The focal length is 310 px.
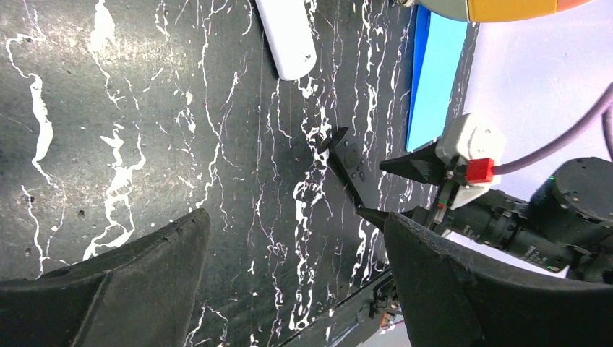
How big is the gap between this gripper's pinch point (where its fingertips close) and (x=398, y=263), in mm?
51

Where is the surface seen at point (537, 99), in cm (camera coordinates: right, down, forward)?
(51.3, -16.7, 67.0)

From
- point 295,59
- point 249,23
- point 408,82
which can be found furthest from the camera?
point 408,82

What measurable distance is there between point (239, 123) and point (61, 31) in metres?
0.135

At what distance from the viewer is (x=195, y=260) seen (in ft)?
0.422

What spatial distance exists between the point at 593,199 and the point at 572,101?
55.0 cm

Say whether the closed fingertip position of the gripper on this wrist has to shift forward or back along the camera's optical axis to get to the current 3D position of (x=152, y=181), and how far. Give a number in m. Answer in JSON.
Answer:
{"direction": "forward", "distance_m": 0.083}

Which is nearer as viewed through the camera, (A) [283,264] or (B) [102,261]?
(B) [102,261]

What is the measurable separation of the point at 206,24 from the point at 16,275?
0.207m

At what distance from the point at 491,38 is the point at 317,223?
2.133 feet

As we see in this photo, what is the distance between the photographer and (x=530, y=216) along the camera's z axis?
279mm

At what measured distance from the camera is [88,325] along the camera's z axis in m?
0.064

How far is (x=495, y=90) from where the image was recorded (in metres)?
0.723

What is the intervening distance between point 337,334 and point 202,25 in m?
0.484

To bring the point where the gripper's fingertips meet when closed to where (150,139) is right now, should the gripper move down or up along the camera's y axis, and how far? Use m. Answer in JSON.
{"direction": "up", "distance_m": 0.044}

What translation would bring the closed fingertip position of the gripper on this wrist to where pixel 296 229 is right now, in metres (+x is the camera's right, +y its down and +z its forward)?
(-0.003, 0.045, 0.221)

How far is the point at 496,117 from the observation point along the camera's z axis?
0.728m

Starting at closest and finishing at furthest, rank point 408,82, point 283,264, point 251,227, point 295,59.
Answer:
1. point 295,59
2. point 251,227
3. point 283,264
4. point 408,82

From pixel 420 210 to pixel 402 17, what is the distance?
28.8 cm

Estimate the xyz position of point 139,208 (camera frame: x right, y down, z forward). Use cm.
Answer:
(-11.9, 2.4, 23.0)

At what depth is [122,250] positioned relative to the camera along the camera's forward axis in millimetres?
93

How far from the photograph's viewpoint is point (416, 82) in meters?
0.492

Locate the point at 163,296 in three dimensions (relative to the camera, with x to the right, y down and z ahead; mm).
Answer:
(-43, 38, 98)

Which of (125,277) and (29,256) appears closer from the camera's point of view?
(125,277)

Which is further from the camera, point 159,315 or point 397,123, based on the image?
point 397,123

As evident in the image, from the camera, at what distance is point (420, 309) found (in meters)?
0.103

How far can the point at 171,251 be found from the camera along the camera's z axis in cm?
10.4
